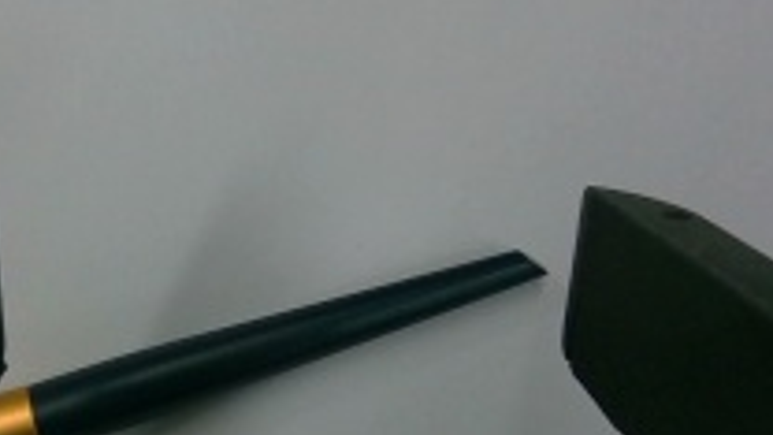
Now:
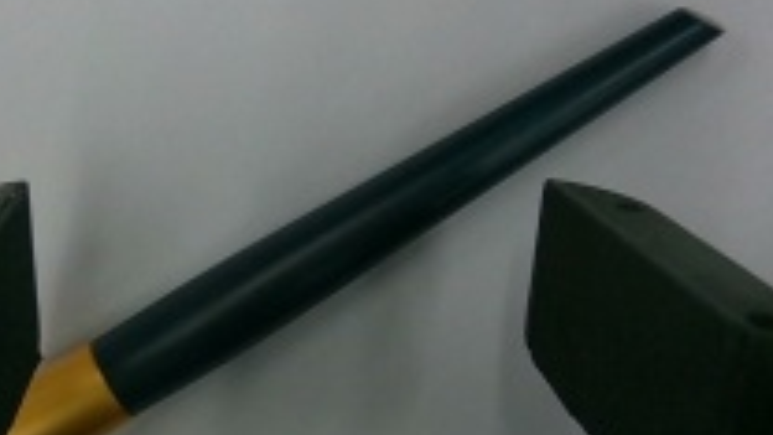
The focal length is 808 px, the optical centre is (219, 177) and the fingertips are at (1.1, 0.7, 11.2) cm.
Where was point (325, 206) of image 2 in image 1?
[221, 330]
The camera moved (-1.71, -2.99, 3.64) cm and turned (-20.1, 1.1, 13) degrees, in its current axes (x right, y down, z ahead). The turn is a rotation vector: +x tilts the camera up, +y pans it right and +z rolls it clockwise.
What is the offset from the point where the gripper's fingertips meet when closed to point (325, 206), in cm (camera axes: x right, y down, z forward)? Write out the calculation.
Match in image 1: (221, 330)
Lens distortion: small
Without the rotation = (221, 330) rotated by (20.1, -1.1, -13) degrees = (207, 43)
Parallax in y = 43 - 206 = -163 px
Pixels from centre = 43 - 177 = -134 px
Depth = (focal length * move down - pixels from centre * move ahead) / parallax = (808 * (-2.99) - (-134) * 3.64) / (-163) = (-2415.92 - (-487.76)) / (-163) = -1928.16 / (-163) = 11.8 cm
Right of the camera = (x - centre x) * depth / focal length = (325 - 219) * 11.8 / 808 = 1.5 cm
Down from the camera = (y - centre y) * depth / focal length = (206 - 177) * 11.8 / 808 = 0.4 cm
From the fingertips = (right, down, depth) - fingertips = (1.5, 0.4, 11.8) - (1.1, 0.7, 11.2) = (0.4, -0.3, 0.6) cm
Between the fingers? maybe
